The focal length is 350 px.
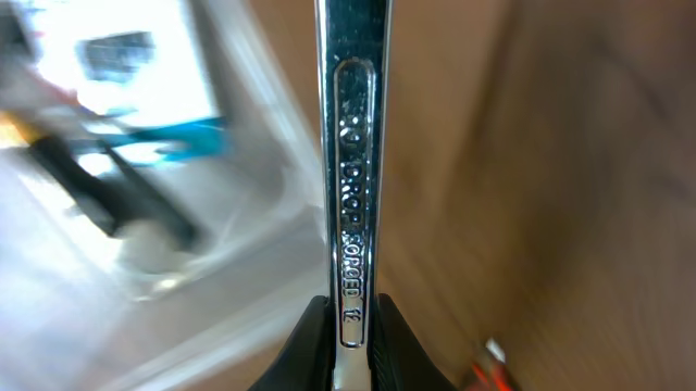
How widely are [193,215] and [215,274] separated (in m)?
0.049

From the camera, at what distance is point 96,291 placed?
258 millimetres

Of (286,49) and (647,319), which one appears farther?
(647,319)

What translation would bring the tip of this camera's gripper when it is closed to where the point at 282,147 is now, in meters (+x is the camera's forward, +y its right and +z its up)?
(0.156, -0.044, 0.068)

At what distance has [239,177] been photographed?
9.91 inches

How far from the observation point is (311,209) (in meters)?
0.265

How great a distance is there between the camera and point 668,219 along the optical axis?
0.312m

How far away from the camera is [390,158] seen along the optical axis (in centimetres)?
26.3

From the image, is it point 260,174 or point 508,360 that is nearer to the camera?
point 260,174

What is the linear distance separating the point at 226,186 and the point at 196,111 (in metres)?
0.056

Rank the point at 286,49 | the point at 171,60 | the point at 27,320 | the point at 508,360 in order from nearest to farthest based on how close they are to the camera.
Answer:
the point at 171,60 → the point at 286,49 → the point at 27,320 → the point at 508,360

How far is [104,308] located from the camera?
262mm

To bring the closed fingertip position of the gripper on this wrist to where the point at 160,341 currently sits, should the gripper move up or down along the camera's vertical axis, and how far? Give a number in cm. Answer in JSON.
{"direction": "down", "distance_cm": 8.1}

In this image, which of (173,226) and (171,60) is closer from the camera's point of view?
(171,60)

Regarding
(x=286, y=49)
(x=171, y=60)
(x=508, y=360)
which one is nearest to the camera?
(x=171, y=60)

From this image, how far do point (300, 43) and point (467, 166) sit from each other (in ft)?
0.500

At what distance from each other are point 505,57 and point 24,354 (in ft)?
1.376

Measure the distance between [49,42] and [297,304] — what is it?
0.241 m

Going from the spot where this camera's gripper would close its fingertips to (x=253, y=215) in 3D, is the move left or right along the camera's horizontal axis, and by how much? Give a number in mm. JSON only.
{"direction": "left", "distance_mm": 67}

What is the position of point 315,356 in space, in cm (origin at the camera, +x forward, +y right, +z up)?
(6.3, -0.5, -2.9)

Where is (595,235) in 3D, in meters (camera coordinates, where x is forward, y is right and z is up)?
(0.306, 0.219, -0.036)

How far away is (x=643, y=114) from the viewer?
0.283 m

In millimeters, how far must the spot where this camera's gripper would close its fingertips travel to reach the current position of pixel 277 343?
221

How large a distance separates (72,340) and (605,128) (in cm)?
44.8

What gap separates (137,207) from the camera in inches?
9.72

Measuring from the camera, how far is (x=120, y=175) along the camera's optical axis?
240mm

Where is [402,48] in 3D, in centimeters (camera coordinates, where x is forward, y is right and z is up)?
(24.5, 4.0, 10.2)
